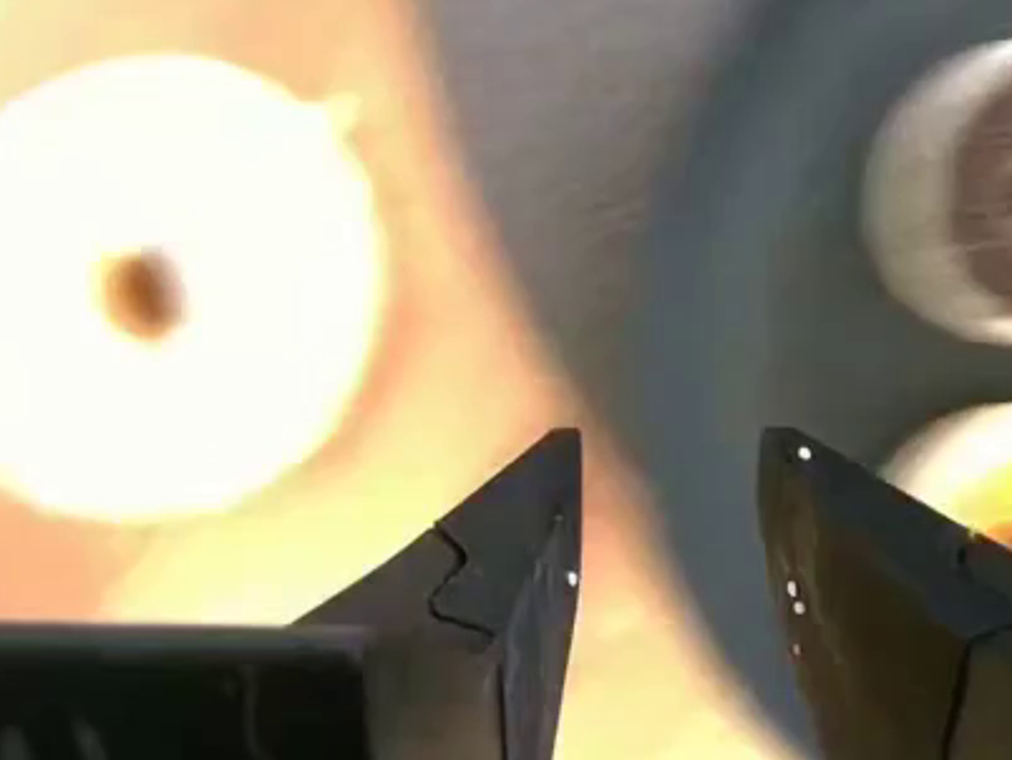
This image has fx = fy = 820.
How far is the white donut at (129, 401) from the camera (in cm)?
16.1
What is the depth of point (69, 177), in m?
0.160
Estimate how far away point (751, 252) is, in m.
0.154
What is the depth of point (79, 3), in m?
0.163
